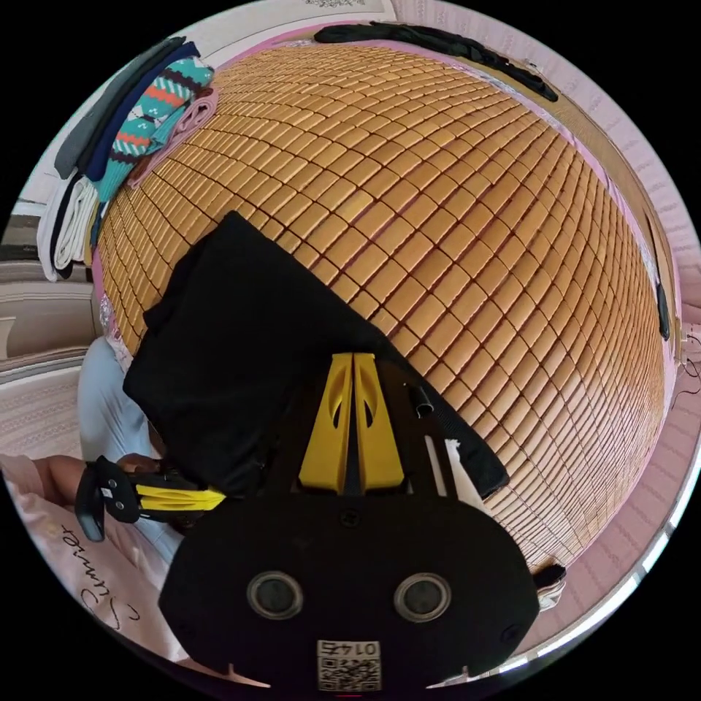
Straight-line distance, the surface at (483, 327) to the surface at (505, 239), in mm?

approx. 86 millimeters

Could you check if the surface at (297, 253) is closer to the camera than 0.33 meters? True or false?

true

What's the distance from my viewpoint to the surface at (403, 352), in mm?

approx. 151 millimeters

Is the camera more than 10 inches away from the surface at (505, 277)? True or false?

false

